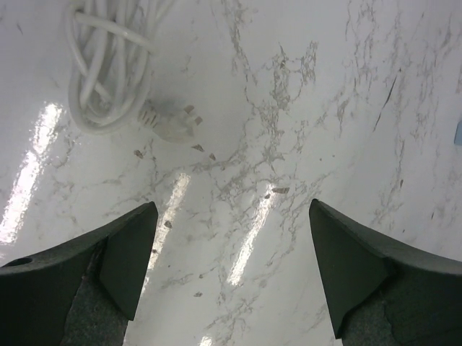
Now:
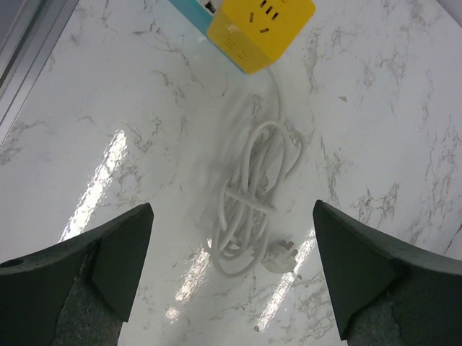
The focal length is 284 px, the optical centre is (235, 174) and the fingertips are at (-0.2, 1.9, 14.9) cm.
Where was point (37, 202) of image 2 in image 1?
out of view
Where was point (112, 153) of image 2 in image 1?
out of view
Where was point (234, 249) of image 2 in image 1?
[106, 107]
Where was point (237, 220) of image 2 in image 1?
[99, 55]
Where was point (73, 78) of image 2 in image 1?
out of view
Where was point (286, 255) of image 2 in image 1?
[182, 115]
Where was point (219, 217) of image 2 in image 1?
[73, 56]
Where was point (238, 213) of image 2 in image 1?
[98, 43]
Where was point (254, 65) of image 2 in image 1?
out of view
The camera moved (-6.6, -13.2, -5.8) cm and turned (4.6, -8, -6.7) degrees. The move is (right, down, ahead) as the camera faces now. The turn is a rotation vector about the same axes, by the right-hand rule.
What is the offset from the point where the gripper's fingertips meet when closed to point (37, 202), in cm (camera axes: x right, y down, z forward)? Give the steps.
Same point in image 1: out of view, so can't triangulate
Depth by eye ≈ 27.8 cm
Right of the camera ≈ -19.7 cm
Down from the camera ≈ 2.9 cm
Offset = (right, down, depth) − fingertips = (-19.7, 2.9, 27.8) − (-0.2, 1.9, 14.9) = (-19.5, 1.0, 12.9) cm
Between the fingers? no
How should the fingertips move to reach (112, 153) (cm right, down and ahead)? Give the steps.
Same point in image 1: out of view, so can't triangulate
Depth by eye ≈ 28.8 cm
Right of the camera = (x − centre x) × depth / focal length = (112 − 235) × 28.8 / 284 = -12.5 cm
Down from the camera = (y − centre y) × depth / focal length = (153 − 174) × 28.8 / 284 = -2.1 cm
Offset = (right, down, depth) − fingertips = (-12.5, -2.1, 28.8) − (-0.2, 1.9, 14.9) = (-12.3, -4.0, 13.9) cm
Between the fingers? no
